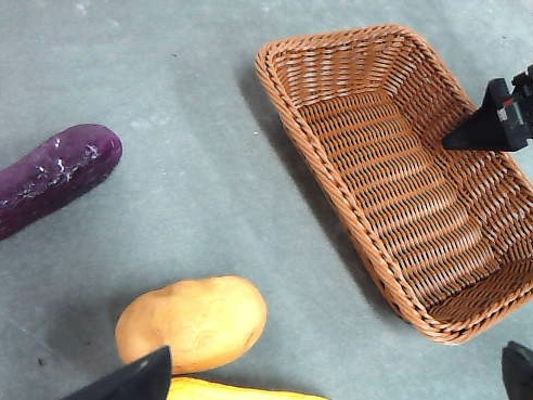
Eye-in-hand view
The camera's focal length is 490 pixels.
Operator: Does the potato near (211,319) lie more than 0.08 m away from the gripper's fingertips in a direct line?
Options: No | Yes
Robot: Yes
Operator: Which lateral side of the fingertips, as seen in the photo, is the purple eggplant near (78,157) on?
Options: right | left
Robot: left
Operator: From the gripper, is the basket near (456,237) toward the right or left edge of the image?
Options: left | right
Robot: right
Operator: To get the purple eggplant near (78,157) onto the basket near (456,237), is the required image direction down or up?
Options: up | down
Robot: down
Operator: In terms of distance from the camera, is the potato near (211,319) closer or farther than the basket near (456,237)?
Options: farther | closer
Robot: closer
